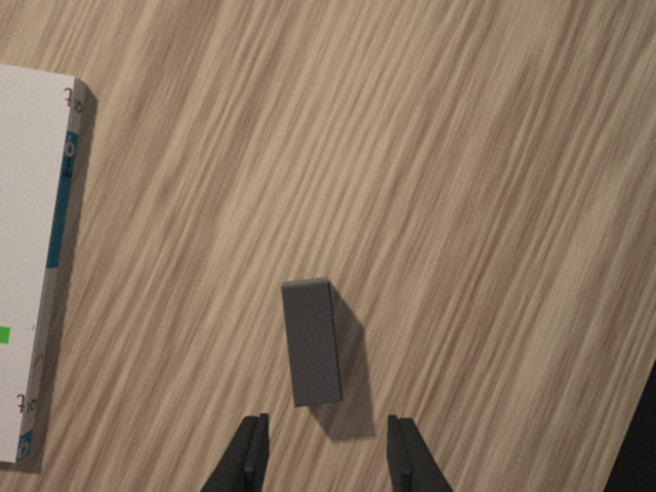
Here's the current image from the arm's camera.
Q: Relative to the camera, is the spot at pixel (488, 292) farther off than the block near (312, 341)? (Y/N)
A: Y
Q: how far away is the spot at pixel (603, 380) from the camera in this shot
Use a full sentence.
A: The scene depth at the spot at pixel (603, 380) is 25.3 cm.
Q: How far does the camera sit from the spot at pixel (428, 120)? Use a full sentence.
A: The spot at pixel (428, 120) sits 24.4 cm from the camera.
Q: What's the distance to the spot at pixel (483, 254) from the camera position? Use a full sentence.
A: The camera sees the spot at pixel (483, 254) at a depth of 24.7 cm.
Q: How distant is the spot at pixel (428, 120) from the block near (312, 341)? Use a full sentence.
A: The 3D distance between the block near (312, 341) and the spot at pixel (428, 120) comes to 15.3 cm.
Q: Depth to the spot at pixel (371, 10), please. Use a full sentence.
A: Looking through the camera, the spot at pixel (371, 10) is about 24.1 cm away.
